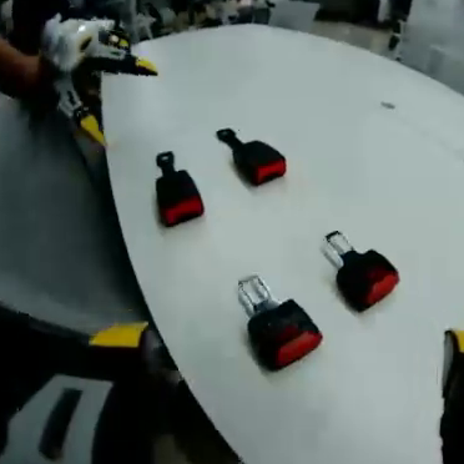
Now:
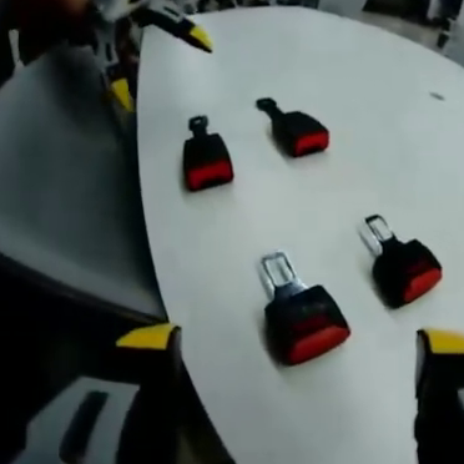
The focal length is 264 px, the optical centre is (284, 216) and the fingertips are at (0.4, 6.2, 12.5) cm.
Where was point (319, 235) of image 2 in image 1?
[286, 254]
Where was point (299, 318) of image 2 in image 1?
[277, 329]
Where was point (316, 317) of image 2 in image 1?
[291, 327]
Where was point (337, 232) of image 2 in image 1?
[301, 250]
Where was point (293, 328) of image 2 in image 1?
[273, 338]
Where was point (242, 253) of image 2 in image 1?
[220, 278]
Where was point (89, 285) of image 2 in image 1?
[80, 324]
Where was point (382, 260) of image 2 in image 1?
[343, 271]
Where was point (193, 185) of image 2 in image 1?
[169, 221]
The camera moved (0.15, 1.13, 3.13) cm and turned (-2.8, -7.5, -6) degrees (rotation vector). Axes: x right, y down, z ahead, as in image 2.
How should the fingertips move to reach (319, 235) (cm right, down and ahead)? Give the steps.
Match in image 1: (286, 254)
Lens distortion: small
Corrected for the turn = (286, 254) rotated by (2.8, 7.5, 6) degrees = (317, 243)
Shift in y = 243 - 235 = 8 px, too small to triangulate
Depth by eye: about 23.9 cm
Right of the camera = (x - centre x) * depth / focal length = (319 - 284) * 23.9 / 264 = 3.2 cm
Down from the camera = (y - centre y) * depth / focal length = (235 - 216) * 23.9 / 264 = 1.7 cm
Offset = (right, down, depth) - fingertips = (3.2, 1.7, 23.9) - (0.4, 6.2, 12.5) = (2.8, -4.5, 11.4) cm
Would the fingertips close on that exact spot? no
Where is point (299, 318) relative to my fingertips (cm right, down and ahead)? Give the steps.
Match in image 1: (277, 329)
Lens distortion: small
Corrected for the turn = (277, 329) rotated by (2.8, 7.5, 6) degrees = (300, 315)
Shift in y = 315 - 318 = -3 px, too small to triangulate
Depth by eye: about 16.6 cm
Right of the camera: about 1.0 cm
Down from the camera: about 6.8 cm
Offset = (right, down, depth) - fingertips = (1.0, 6.8, 16.6) - (0.4, 6.2, 12.5) = (0.6, 0.6, 4.1) cm
Would the fingertips close on that exact spot? no
